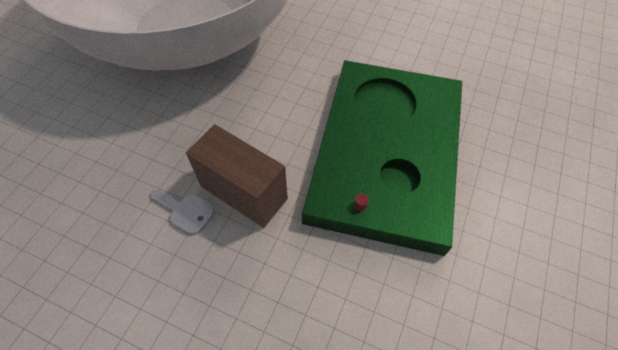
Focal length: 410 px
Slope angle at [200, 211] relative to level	1°
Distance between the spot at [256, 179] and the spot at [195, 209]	2.2 inches
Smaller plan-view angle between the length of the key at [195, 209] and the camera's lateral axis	30°
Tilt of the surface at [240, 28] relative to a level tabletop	78°
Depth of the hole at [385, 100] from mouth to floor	0.2 inches
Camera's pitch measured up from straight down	31°
